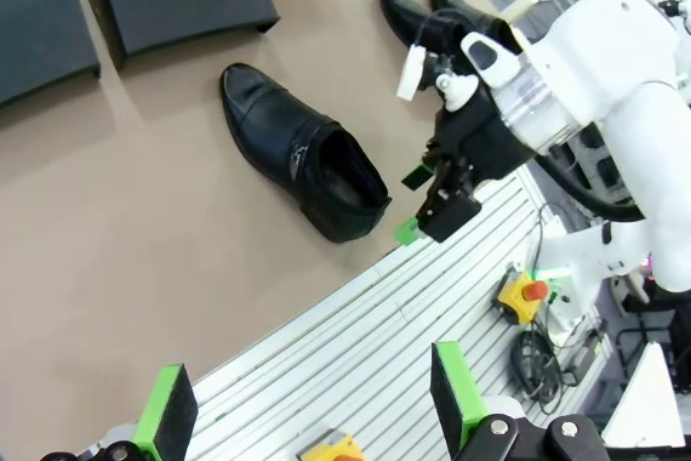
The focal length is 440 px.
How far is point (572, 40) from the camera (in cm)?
29.2
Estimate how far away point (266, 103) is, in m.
0.520
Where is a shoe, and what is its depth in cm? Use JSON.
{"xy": [303, 153], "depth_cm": 48.4}
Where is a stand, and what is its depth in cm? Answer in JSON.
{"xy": [1, 30], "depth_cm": 36.5}
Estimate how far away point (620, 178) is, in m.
2.288
